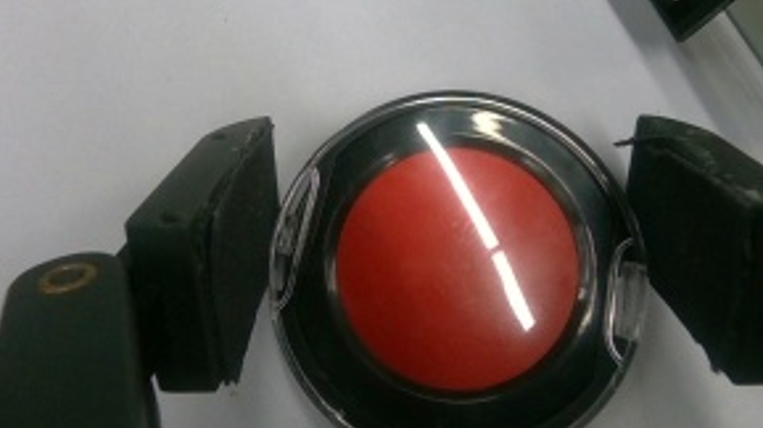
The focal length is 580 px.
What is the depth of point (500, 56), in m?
0.113
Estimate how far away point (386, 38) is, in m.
0.114
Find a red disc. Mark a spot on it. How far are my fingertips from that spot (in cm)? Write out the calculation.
Where the fingertips would meet: at (456, 204), depth ≈ 11.2 cm
Red disc: at (455, 268), depth ≈ 8.4 cm
Forward = object depth - fingertip depth = 8.4 - 11.2 = -2.8 cm
Right of the fingertips ≈ -0.2 cm
Down from the fingertips ≈ 0.8 cm
Distance = sqrt(forward^2 + right^2 + down^2) = sqrt((-2.8)^2 + (-0.2)^2 + 0.8^2) = 2.9 cm
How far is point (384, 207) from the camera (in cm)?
8.7
